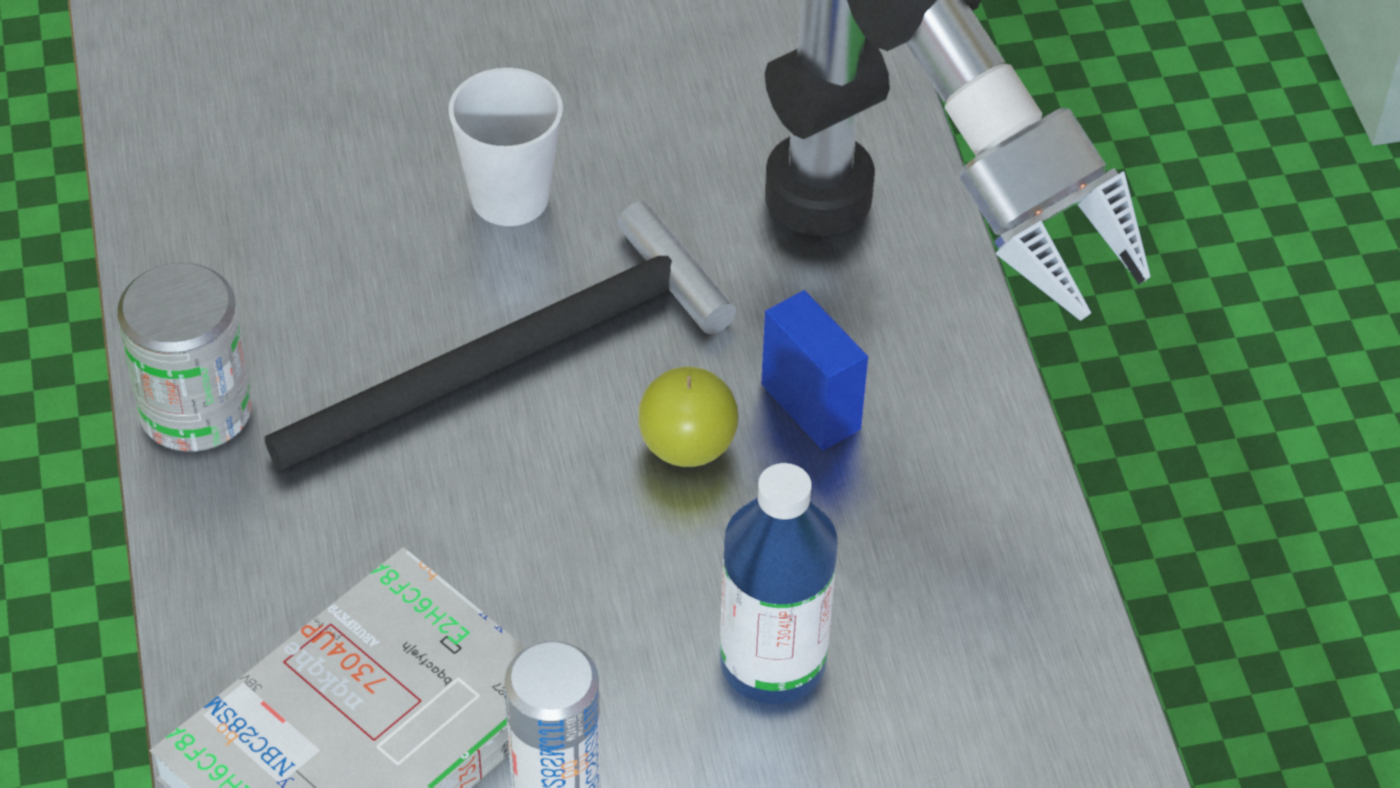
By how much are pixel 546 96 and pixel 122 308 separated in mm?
341

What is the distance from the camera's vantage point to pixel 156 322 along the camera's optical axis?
1802 mm

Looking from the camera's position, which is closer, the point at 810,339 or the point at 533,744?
the point at 533,744

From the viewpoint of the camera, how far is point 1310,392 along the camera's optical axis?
2890 millimetres

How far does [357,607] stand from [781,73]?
0.46m

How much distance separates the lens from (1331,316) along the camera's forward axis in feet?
9.69

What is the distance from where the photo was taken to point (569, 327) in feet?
6.32

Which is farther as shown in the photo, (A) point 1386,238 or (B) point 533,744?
(A) point 1386,238

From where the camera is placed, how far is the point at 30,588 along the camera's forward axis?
2.71 metres

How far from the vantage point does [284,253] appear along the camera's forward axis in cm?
198.6

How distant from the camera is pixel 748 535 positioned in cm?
166.5

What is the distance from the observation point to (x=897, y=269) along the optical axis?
198.7 cm

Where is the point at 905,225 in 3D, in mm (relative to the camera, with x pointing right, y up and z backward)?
(144, 118, -2013)

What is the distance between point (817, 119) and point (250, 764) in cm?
56.9

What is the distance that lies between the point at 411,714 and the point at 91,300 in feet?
4.37

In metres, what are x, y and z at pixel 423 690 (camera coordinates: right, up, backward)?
(-0.166, -0.178, -1.727)

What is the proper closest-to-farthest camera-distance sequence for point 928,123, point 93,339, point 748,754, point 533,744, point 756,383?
point 533,744
point 748,754
point 756,383
point 928,123
point 93,339
